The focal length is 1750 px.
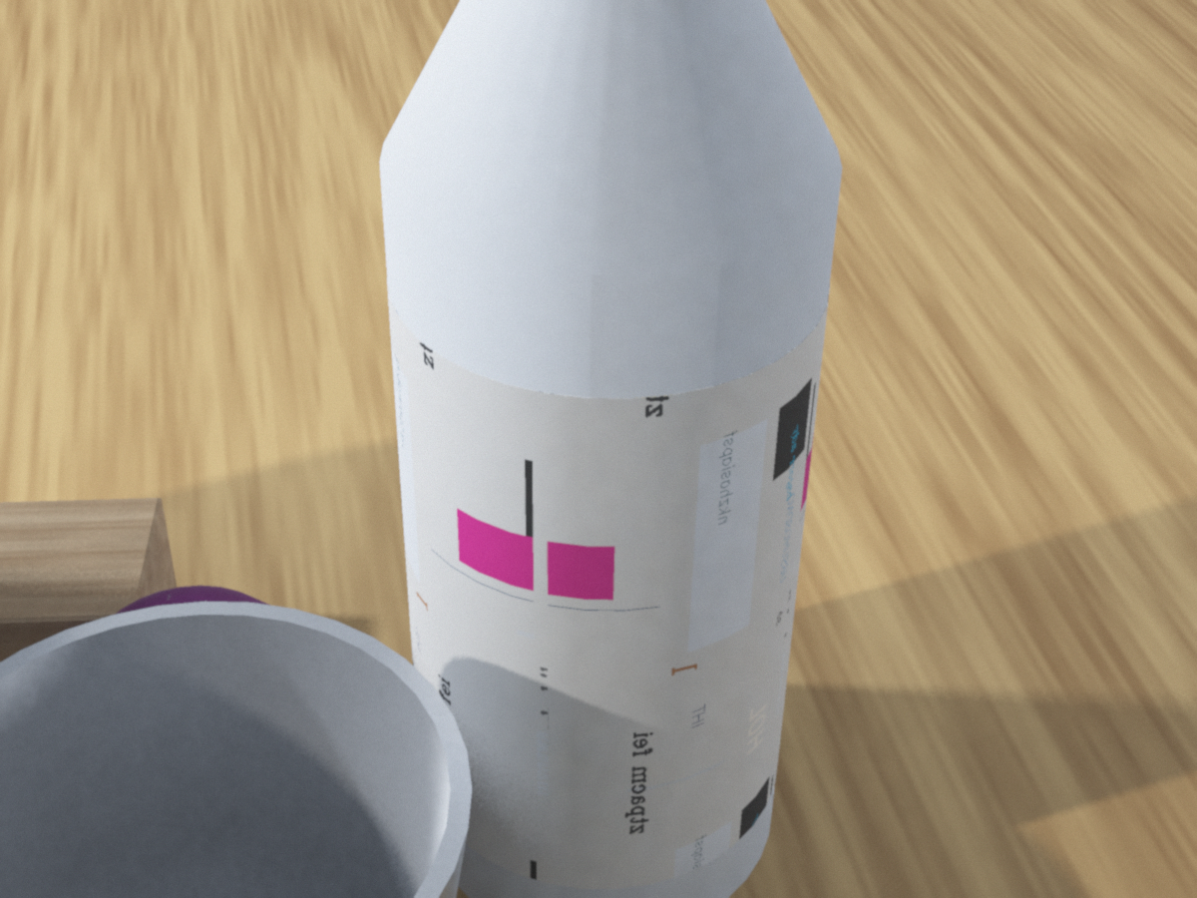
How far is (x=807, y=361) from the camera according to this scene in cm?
26.8

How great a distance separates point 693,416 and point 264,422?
8.72 inches

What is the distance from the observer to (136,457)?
0.44m

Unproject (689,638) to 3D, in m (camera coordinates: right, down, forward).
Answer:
(0.015, 0.030, 0.282)

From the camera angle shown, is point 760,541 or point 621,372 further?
point 760,541

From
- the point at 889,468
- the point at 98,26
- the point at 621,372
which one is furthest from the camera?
the point at 98,26

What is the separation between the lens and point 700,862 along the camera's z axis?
1.047 ft

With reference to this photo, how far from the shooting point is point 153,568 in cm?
36.4

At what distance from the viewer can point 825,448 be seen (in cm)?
44.7

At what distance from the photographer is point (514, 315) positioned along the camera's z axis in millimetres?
245

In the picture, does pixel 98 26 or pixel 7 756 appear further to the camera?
pixel 98 26

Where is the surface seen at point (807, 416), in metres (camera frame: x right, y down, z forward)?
(0.033, -0.005, 0.277)

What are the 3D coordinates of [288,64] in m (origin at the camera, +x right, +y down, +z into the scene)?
(-0.111, -0.137, 0.626)

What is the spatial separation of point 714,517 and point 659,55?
7.3 centimetres

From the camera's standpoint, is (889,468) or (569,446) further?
(889,468)

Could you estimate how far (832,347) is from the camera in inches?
19.09

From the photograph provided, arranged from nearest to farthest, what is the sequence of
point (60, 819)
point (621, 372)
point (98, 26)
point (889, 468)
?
point (621, 372) → point (60, 819) → point (889, 468) → point (98, 26)

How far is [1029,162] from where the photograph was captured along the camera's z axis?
575 millimetres

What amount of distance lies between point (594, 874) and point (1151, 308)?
274 mm

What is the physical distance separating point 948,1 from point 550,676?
18.55 inches

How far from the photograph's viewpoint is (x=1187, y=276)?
51.8 centimetres

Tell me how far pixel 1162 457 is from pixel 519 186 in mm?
262

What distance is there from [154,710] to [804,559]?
0.18 m
